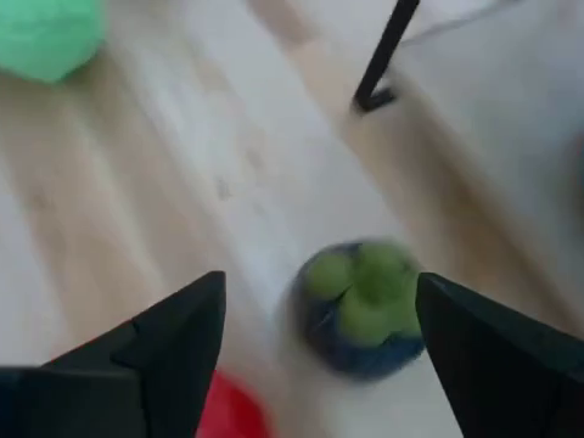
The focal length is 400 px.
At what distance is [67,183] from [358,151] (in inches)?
6.43

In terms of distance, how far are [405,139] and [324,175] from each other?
0.062m

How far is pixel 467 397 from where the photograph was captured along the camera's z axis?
8.1 cm

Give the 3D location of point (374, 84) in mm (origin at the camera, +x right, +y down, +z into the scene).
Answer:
(47, -77, 226)

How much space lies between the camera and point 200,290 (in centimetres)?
9.0

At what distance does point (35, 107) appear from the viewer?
21.7 centimetres

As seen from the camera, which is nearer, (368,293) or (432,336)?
(432,336)

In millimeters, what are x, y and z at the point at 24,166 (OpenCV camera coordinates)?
(-140, -28, 203)

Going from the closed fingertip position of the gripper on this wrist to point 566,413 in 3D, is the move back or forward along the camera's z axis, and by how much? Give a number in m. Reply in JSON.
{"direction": "back", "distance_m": 0.052}

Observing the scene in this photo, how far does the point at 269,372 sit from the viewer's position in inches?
7.20

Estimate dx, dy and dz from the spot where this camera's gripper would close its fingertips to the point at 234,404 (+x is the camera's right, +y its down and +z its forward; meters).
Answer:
(-0.029, 0.046, 0.028)

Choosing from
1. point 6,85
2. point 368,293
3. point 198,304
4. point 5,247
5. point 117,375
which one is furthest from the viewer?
point 6,85

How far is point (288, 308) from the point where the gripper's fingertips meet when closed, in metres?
0.091

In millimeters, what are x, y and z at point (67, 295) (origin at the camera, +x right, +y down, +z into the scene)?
(-105, 36, 182)

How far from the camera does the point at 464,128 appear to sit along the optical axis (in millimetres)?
200

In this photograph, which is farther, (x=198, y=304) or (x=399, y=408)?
(x=399, y=408)

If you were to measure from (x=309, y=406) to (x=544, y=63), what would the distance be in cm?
22.7

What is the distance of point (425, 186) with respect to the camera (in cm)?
23.8

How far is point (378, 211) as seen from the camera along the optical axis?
22.6cm

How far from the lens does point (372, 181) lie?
0.233m

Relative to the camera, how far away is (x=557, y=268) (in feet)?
0.585

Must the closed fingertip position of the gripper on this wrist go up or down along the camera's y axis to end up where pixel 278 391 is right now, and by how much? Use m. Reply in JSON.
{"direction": "down", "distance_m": 0.060}

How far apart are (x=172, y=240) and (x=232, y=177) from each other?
1.91 inches

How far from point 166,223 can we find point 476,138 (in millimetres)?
163

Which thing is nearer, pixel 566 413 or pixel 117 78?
pixel 566 413

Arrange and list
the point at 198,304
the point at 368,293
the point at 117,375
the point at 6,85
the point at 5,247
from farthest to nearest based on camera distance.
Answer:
the point at 6,85
the point at 5,247
the point at 368,293
the point at 198,304
the point at 117,375

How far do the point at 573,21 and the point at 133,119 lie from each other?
0.905 ft
